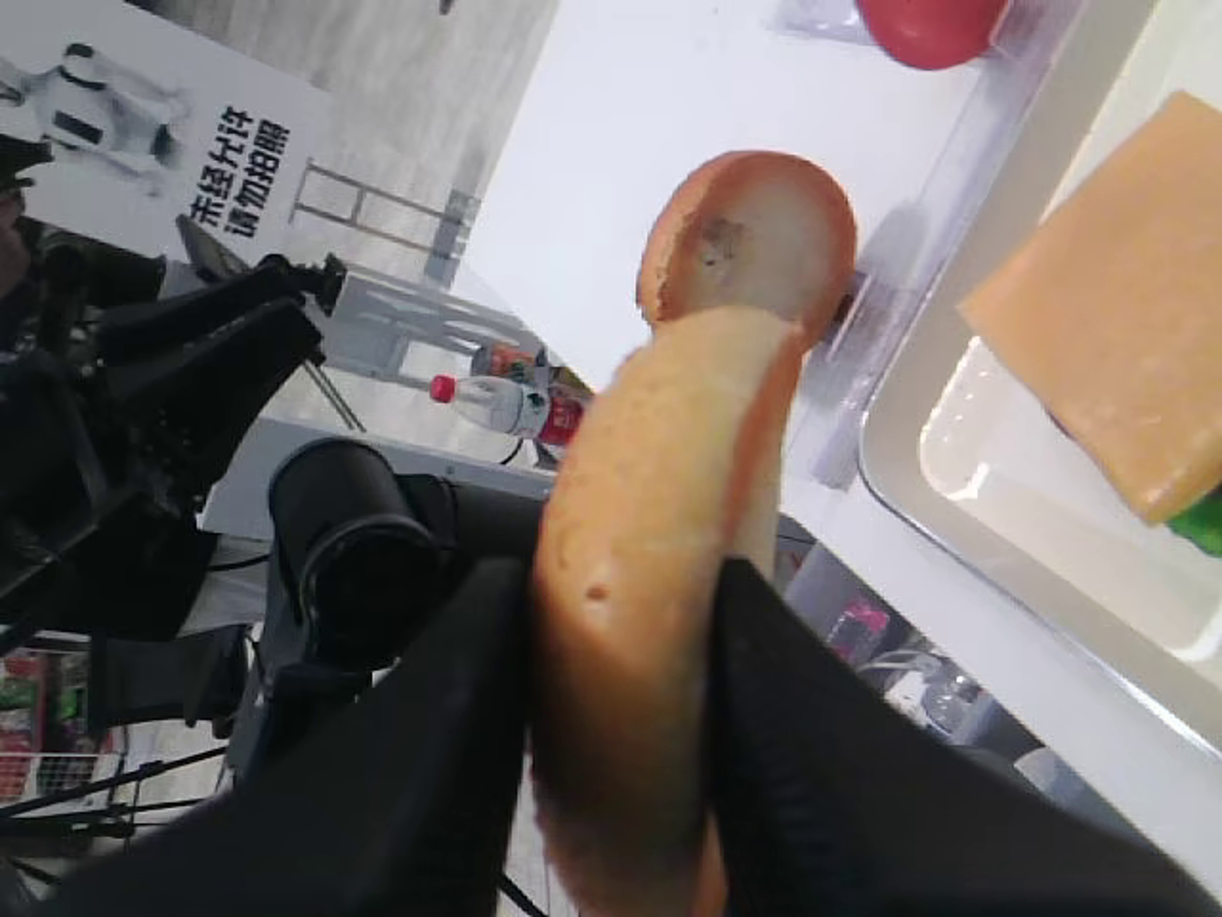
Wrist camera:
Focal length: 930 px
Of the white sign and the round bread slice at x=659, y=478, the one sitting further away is the white sign.
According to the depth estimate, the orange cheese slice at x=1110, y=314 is 26 cm from the camera.
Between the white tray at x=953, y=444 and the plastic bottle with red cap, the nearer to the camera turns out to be the white tray.
